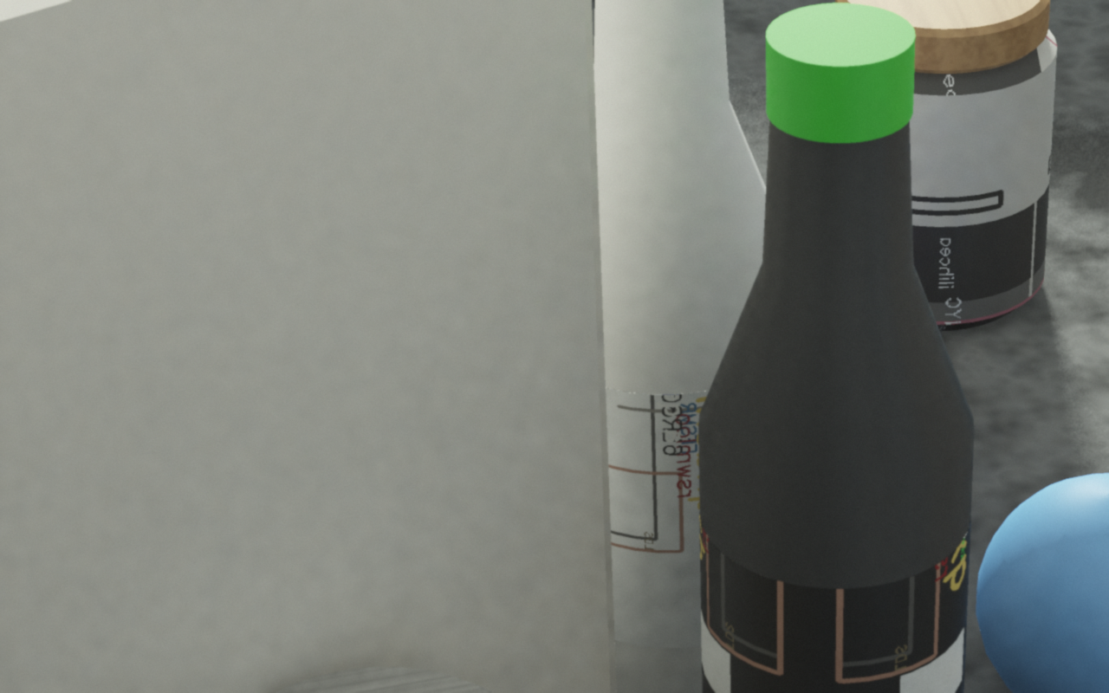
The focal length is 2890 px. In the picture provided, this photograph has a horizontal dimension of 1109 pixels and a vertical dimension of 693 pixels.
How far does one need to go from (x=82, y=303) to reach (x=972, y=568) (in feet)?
1.156

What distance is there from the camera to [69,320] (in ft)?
1.774

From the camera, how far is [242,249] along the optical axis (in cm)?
55.7

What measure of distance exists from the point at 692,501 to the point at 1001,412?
211mm

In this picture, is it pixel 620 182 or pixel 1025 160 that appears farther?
pixel 1025 160

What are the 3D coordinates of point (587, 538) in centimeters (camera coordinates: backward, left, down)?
(-64.5, -0.7, 4.3)

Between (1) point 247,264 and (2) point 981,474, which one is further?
(2) point 981,474

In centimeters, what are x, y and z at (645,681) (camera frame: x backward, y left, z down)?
(-73.3, -2.3, 8.5)

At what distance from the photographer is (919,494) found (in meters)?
0.610

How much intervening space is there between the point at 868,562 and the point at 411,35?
0.152 metres

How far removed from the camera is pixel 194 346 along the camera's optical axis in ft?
1.838

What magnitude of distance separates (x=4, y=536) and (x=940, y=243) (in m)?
0.425

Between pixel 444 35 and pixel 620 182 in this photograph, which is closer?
pixel 444 35

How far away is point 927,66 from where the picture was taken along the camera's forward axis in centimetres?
87.9

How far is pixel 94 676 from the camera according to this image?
22.83 inches

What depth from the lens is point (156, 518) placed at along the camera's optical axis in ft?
1.877

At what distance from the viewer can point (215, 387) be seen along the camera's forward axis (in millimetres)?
567
